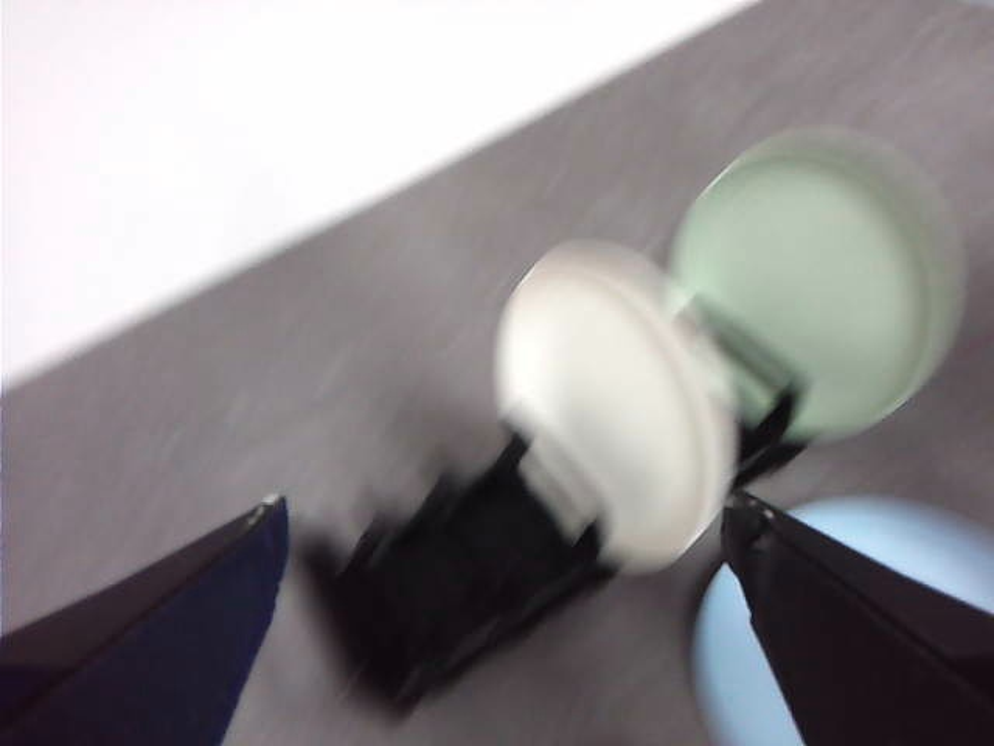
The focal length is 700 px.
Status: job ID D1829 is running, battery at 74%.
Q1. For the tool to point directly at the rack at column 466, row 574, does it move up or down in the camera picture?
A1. down

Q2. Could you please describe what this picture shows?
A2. A blurry view past two dark gripper fingers shows a cream dish and a pale green dish propped up in a black rack-like holder, with a light blue round dish partly in view nearby.

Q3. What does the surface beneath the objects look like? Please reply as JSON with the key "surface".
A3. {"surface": "a flat, greyish-brown surface"}

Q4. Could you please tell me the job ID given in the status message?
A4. The job ID is D1829.

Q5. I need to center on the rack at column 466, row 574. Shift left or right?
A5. left

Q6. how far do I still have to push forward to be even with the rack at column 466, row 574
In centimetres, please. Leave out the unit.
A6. 28

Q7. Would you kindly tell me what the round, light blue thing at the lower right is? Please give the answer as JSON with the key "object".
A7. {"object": "a round dish, such as a bowl or plate"}

